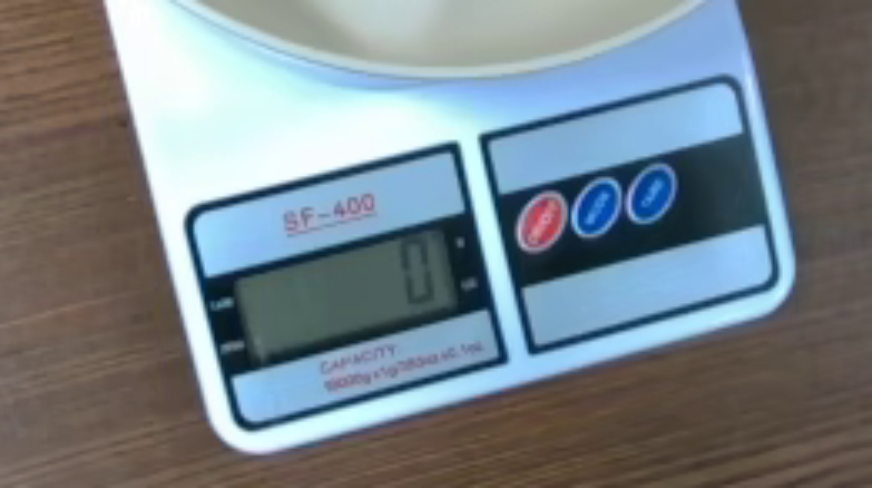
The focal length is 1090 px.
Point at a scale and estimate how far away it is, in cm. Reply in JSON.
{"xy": [446, 238], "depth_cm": 26.2}
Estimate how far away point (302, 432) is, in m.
0.26
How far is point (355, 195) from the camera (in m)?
0.26
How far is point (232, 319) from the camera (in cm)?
25.7
